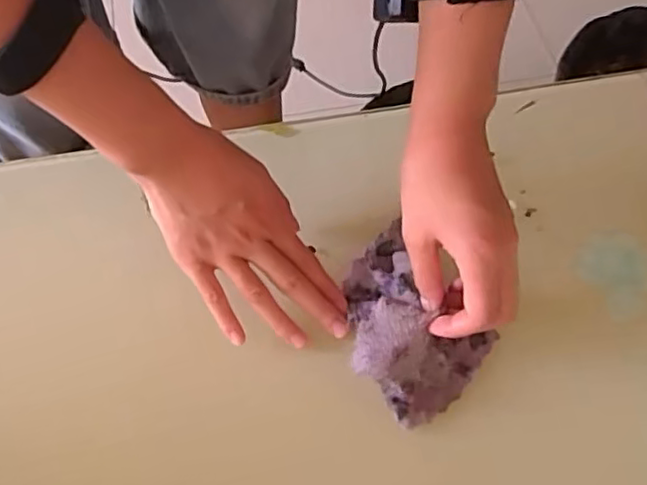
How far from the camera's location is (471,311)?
372 millimetres

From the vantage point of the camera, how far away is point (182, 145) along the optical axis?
1.247 ft

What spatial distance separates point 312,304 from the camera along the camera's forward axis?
0.428 m

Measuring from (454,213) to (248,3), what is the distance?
333 mm

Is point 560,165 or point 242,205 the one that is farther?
point 560,165

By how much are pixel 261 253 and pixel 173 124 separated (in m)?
0.099

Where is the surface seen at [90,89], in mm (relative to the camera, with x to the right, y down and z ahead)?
(-125, -82, 341)

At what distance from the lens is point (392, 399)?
39.8cm

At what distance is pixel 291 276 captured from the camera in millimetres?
421

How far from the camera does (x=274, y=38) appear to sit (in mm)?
666

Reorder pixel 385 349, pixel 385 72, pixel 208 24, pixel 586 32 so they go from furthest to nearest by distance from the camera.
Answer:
pixel 586 32 → pixel 385 72 → pixel 208 24 → pixel 385 349

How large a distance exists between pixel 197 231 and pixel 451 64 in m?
0.183

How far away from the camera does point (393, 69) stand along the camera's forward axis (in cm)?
74.8

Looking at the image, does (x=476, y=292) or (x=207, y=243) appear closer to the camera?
(x=476, y=292)

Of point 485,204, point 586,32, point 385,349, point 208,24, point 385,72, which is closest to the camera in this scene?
point 485,204

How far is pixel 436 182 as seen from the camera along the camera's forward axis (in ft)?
1.190

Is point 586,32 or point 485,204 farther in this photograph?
point 586,32

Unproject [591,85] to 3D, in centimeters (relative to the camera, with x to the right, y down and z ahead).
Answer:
(26.1, -15.3, 62.4)

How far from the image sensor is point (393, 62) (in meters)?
0.743

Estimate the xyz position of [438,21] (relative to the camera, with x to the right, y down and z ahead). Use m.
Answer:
(0.059, -0.114, 0.331)

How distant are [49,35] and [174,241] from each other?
148 millimetres

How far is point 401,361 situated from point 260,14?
36.0 cm

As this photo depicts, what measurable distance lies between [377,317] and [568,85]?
1.228 ft
